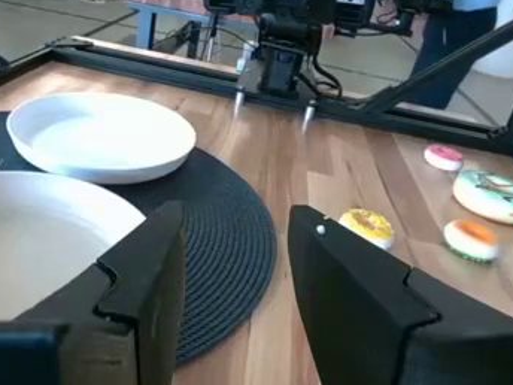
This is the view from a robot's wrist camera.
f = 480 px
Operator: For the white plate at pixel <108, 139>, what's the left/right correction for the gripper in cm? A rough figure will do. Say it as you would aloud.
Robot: left: twelve centimetres
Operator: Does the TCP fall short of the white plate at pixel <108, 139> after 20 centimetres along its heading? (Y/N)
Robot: Y
